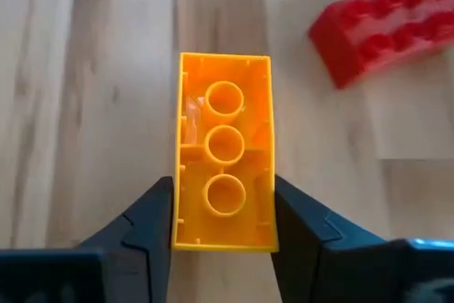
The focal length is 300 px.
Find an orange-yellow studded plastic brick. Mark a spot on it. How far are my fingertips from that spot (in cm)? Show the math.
Where the fingertips would meet: at (217, 189), depth ≈ 10.9 cm
Orange-yellow studded plastic brick: at (224, 177), depth ≈ 9.0 cm
Ahead = object depth - fingertip depth = 9.0 - 10.9 = -1.9 cm
Right of the fingertips ≈ 0.0 cm
Down from the fingertips ≈ -0.7 cm
Total distance = √(ahead² + right² + down²) = √((-1.9)² + 0.0² + (-0.7)²) = 2.0 cm
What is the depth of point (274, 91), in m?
0.133
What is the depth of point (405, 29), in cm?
12.1
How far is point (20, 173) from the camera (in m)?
0.113
